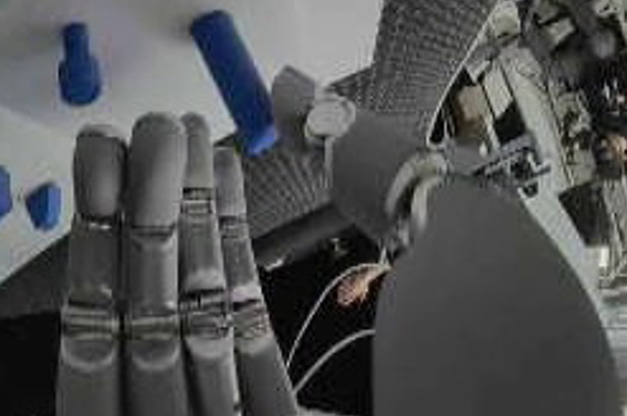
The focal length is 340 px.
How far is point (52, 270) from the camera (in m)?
0.29
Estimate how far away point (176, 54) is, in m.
0.12
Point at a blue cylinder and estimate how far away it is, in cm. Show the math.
Location: (214, 34)
Edges: (206, 13), (269, 146)
Span in the image = √((269 − 206)² + (146 − 13)²) = 147 px
Actual span ≈ 4.8 cm
Distance from the camera = focal length × actual span ÷ span in the image = 340 × 4.8 ÷ 147 = 11.1 cm
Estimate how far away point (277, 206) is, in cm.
49.9
